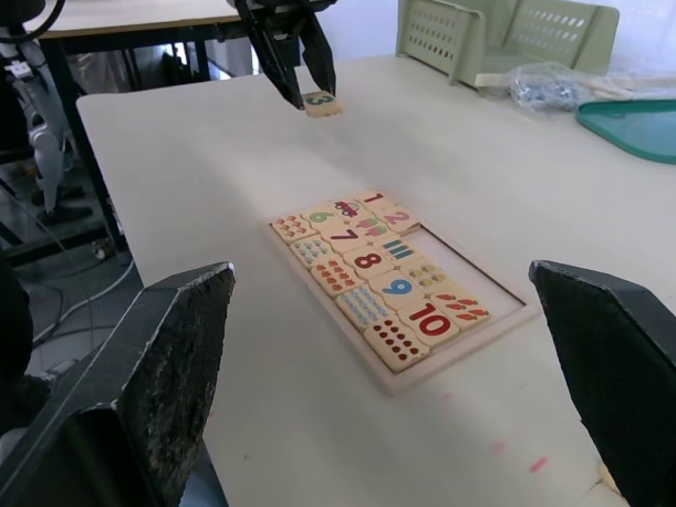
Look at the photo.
* **depth reading for the point at (651, 37):** 70.3 centimetres.
* **nearest pick (the point at (428, 261), the point at (274, 182)):** The point at (428, 261).
* **camera-to-point at (499, 351) distance:** 26.1 centimetres.
